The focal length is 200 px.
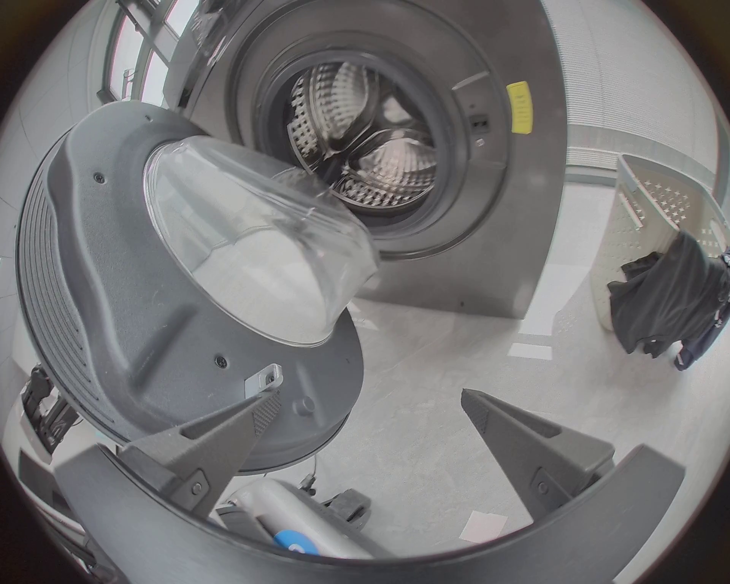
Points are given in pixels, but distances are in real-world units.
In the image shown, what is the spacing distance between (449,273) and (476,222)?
14.5 cm

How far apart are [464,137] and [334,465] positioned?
2.414 ft

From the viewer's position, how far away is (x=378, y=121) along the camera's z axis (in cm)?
41.2

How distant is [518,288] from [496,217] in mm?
184

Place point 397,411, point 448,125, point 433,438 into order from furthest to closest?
1. point 397,411
2. point 433,438
3. point 448,125

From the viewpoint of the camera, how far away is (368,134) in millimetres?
459

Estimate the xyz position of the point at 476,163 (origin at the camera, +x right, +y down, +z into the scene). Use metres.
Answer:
(0.134, -0.155, 0.192)

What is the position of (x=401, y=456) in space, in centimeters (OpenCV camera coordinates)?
(8.7, 40.0, 38.9)

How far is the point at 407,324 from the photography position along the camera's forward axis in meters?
0.59

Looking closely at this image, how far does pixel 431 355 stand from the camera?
1.654 ft

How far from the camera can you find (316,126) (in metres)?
0.48

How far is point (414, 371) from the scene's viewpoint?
19.69 inches

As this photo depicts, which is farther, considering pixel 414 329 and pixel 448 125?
pixel 414 329

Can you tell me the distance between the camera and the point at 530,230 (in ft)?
0.74

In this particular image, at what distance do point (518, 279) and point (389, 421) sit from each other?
1.457ft

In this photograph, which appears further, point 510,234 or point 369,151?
point 369,151

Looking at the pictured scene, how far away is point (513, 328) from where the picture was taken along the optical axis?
1.425 feet

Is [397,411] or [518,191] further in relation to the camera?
[397,411]

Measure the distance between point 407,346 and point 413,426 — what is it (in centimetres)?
21.4

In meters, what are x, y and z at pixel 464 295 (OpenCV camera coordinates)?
(0.232, 0.009, 0.433)

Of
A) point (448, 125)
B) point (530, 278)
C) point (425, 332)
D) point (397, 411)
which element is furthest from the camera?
point (425, 332)

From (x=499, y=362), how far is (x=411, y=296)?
0.943 feet

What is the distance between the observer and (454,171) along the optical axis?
0.21 m
